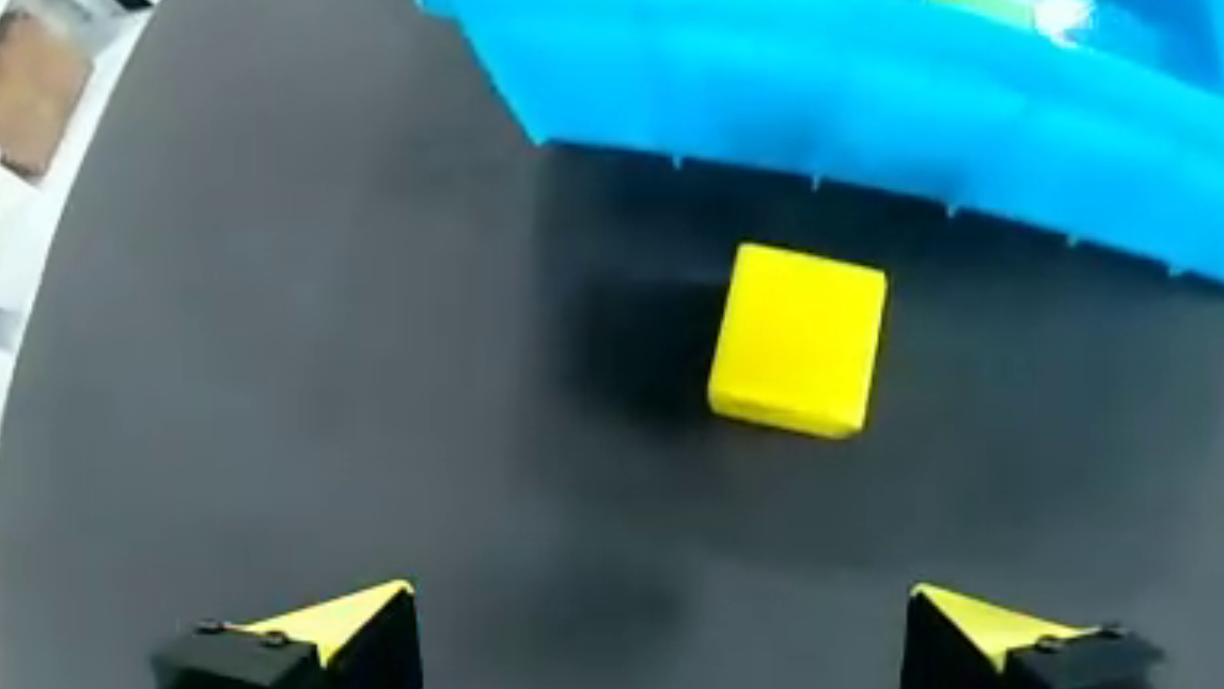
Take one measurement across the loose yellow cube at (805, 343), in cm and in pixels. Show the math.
Physical span ≈ 3.1 cm
Endpoints: (718, 326), (875, 358)
Apparent span = √((875 - 718)² + (358 - 326)²) = 160 px
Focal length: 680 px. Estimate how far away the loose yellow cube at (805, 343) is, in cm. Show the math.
Distance from the camera = focal length × physical span / apparent span = 680 × 3.1 / 160 = 13.2 cm
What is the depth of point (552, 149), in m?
0.173
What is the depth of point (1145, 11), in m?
0.160
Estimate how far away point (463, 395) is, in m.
0.162
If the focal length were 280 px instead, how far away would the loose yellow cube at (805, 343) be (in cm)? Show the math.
Distance from the camera = focal length × physical span / apparent span = 280 × 3.1 / 160 = 5.4 cm
